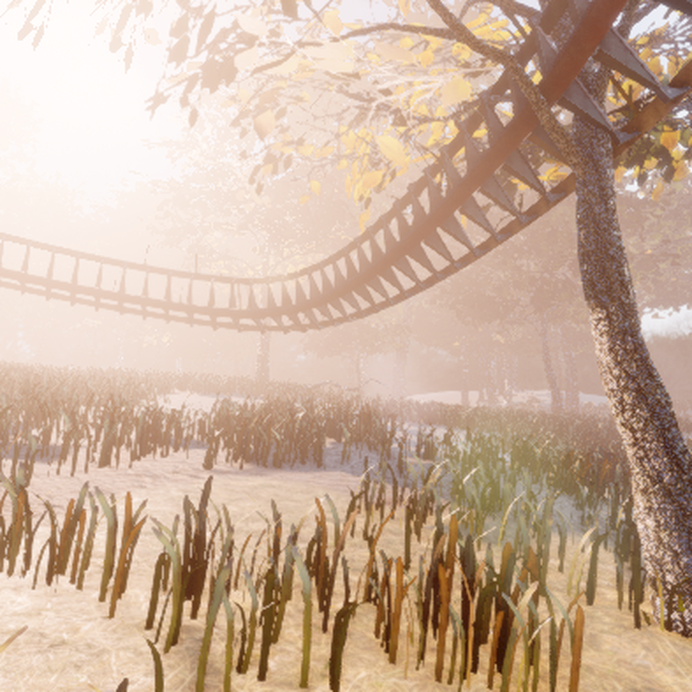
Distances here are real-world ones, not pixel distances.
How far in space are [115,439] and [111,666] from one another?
8834 millimetres

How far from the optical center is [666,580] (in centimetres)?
696

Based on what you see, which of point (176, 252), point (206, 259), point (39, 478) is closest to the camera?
point (39, 478)

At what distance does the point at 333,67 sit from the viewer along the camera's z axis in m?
7.93

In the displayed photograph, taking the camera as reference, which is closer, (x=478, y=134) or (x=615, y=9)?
(x=615, y=9)

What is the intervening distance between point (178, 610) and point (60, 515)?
3.92m

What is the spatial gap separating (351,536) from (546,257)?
46.8 m

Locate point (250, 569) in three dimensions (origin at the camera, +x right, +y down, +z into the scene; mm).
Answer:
(-1072, 2468, 6348)

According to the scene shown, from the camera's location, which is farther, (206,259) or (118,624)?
(206,259)

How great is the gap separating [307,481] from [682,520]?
7004mm

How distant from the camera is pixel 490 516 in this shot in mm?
11078

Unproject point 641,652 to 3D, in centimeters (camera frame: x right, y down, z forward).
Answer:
(306, 317, 615)

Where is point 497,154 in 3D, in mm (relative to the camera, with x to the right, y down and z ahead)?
(2454, -3156, 9172)

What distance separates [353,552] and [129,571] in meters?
3.08

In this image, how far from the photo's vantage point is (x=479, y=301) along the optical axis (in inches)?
1872

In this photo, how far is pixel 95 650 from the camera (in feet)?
15.5

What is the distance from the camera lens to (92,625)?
5.11m

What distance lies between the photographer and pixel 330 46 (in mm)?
7254

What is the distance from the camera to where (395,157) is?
9423mm

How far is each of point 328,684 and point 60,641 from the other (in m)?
2.28

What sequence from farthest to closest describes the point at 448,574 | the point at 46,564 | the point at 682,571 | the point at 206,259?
the point at 206,259
the point at 682,571
the point at 46,564
the point at 448,574

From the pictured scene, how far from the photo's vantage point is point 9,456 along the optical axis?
427 inches

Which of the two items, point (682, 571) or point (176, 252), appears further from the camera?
point (176, 252)
